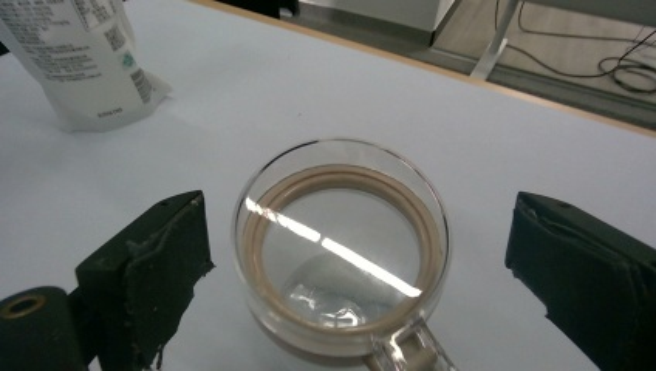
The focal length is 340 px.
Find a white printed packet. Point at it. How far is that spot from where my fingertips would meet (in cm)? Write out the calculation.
Where the fingertips would meet: pixel (354, 204), depth ≈ 11.2 cm
White printed packet: pixel (67, 36), depth ≈ 23.9 cm
Ahead = object depth − fingertip depth = 23.9 − 11.2 = 12.7 cm
Right of the fingertips ≈ -19.5 cm
Down from the fingertips ≈ -11.3 cm
Straight-line distance = √(ahead² + right² + down²) = √(12.7² + (-19.5)² + (-11.3)²) = 25.9 cm
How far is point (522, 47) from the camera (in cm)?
166.3
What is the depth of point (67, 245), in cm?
23.0
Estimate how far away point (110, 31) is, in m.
0.254
